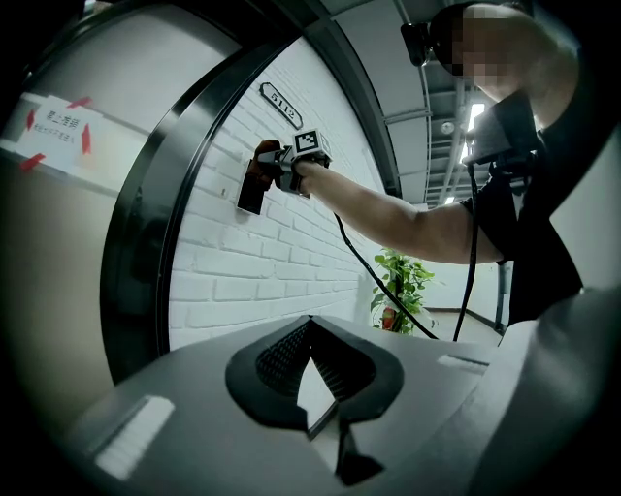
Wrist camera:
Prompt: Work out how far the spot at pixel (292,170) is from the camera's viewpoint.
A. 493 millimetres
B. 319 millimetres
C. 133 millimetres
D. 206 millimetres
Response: B

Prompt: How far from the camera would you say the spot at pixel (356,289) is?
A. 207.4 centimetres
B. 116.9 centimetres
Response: B

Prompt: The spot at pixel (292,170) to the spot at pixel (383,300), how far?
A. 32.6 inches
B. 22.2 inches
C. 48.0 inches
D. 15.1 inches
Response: C

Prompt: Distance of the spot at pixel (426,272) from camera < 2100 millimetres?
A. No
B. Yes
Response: B

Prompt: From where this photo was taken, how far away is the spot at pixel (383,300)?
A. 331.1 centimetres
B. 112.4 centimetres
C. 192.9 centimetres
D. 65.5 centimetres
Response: B

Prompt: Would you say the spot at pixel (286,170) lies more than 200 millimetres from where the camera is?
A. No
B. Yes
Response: B

